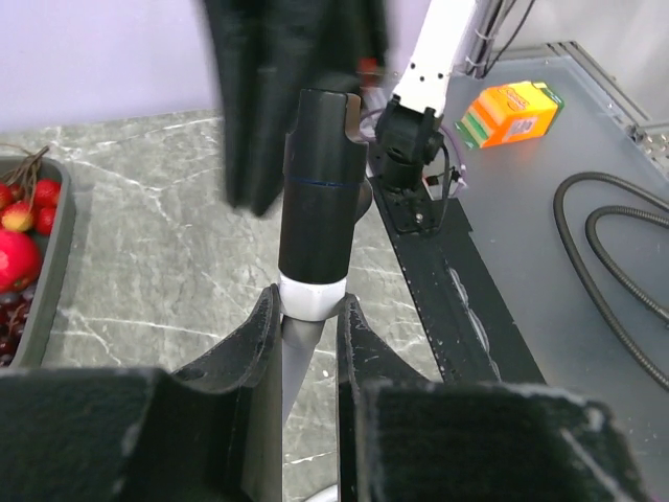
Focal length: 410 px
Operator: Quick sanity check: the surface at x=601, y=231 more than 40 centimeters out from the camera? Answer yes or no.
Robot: yes
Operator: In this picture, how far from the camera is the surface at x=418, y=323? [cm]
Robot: 52.4 centimeters, roughly.
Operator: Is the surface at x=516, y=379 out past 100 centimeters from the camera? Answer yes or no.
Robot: no
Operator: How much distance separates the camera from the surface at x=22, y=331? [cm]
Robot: 45.8 centimeters, roughly.
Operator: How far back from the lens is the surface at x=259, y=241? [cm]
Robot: Depth: 58.3 centimeters.
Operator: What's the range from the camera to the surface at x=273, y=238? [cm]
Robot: Somewhere near 58.6 centimeters.
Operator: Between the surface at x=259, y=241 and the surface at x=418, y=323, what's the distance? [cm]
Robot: Approximately 24.6 centimeters.
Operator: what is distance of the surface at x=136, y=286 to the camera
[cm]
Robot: 53.6 centimeters, roughly.
